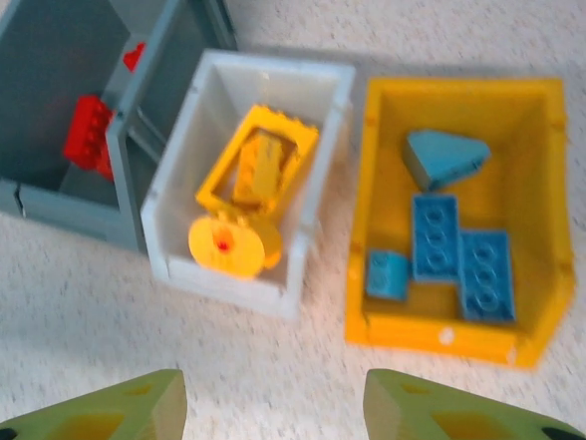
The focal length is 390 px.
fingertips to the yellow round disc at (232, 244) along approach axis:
0.177 m
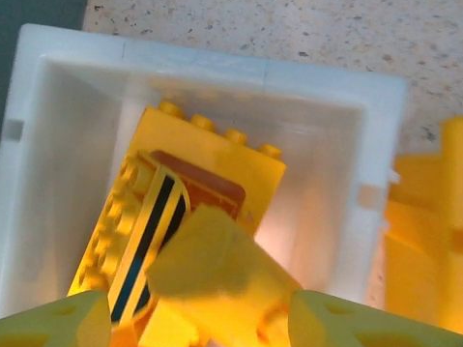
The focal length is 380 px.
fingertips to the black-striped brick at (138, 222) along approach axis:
0.044 m
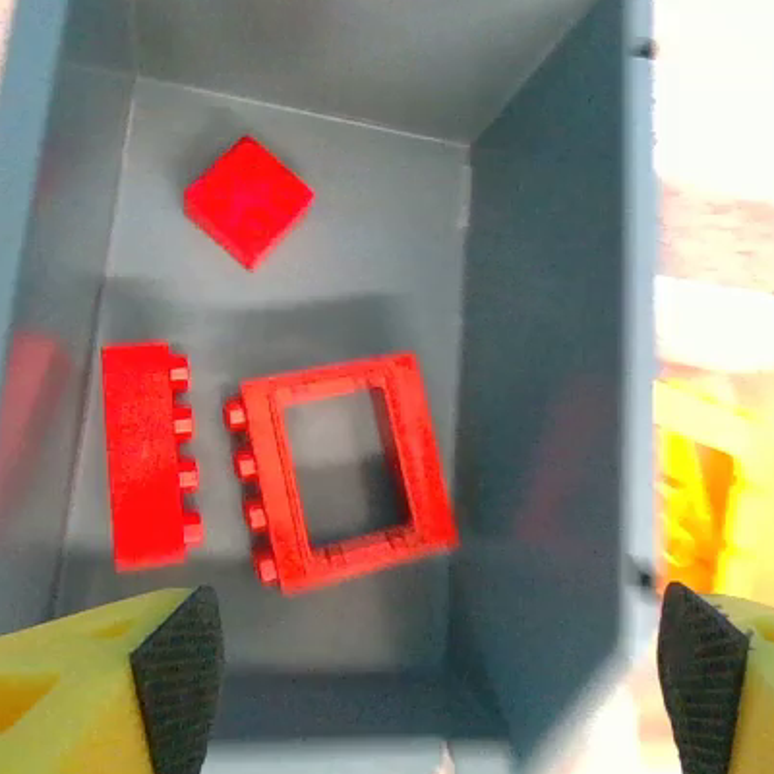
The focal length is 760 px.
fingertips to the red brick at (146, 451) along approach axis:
0.113 m
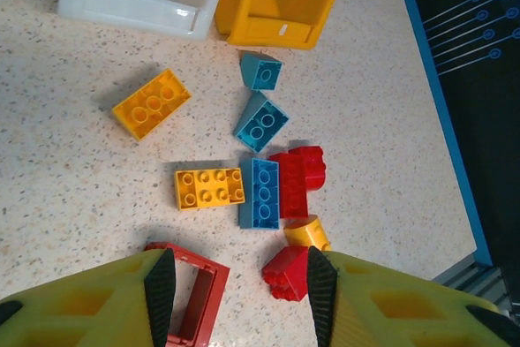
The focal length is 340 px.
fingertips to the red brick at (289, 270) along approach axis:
0.149 m
